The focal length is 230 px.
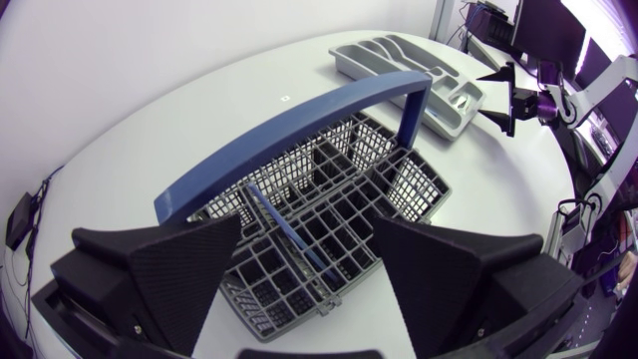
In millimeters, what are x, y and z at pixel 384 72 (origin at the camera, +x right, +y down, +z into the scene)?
(184, -223, 505)

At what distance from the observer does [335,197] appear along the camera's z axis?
203 mm

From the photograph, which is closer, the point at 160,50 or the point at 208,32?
the point at 160,50

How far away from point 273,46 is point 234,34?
14.6 centimetres

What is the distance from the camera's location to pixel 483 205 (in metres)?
0.30

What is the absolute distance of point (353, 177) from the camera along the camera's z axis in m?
0.20

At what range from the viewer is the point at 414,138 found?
0.22m

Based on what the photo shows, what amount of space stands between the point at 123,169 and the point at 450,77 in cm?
81.3

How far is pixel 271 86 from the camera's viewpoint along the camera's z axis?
507mm

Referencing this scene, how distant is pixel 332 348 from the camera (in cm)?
19.8

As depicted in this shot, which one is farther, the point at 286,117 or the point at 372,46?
the point at 372,46

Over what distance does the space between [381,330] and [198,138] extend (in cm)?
44.5

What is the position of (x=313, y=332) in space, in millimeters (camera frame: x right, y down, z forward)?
(5, 200, 212)

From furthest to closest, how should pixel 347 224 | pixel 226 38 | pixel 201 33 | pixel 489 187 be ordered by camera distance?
pixel 226 38 > pixel 201 33 > pixel 489 187 > pixel 347 224

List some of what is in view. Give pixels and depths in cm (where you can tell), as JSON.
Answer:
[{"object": "blue handle", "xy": [289, 119], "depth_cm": 10.9}, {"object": "organizer", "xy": [348, 61], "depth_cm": 47.8}, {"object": "thin blue utensil", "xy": [282, 221]}]

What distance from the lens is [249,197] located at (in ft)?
0.65

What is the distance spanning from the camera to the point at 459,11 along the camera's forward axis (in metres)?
0.98

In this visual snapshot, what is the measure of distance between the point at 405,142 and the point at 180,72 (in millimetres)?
597
